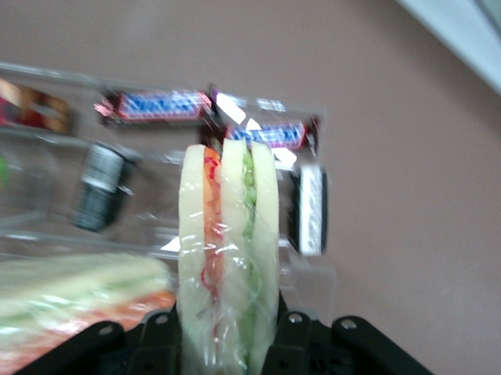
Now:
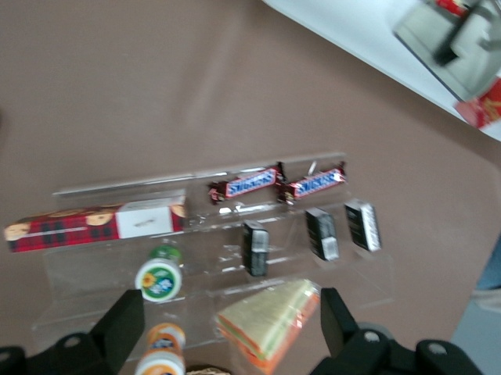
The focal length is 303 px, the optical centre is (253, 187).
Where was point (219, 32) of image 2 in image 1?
out of view
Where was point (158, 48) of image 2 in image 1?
out of view
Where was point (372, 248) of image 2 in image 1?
[305, 249]
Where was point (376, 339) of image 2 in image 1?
on the gripper
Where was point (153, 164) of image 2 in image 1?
[47, 51]
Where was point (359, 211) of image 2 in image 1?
[298, 176]
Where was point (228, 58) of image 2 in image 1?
out of view
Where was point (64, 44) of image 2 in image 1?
out of view
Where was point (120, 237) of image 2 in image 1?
out of view
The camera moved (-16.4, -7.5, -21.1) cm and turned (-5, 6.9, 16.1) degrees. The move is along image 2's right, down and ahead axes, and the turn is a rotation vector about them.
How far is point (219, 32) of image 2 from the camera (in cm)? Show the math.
Match in image 1: out of view, so can't triangulate
Estimated depth ≈ 53.8 cm
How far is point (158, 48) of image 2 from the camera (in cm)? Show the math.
Match in image 1: out of view, so can't triangulate
Estimated depth ≈ 52.2 cm
